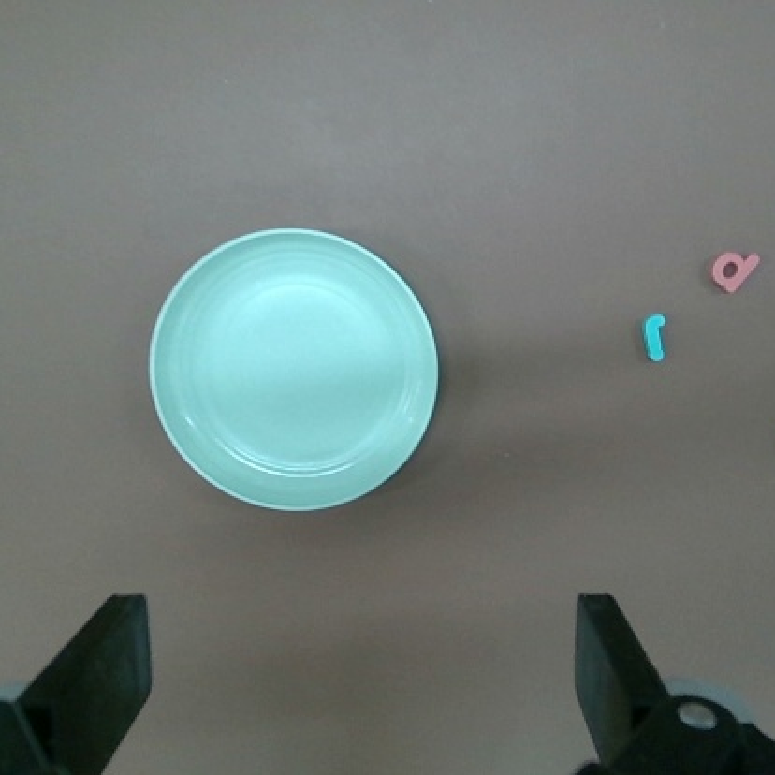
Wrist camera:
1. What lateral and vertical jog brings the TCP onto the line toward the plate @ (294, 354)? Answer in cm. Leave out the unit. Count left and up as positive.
[7, 2]
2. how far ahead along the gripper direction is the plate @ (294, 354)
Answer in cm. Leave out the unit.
35
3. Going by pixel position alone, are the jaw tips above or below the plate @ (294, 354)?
below
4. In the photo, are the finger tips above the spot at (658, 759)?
yes
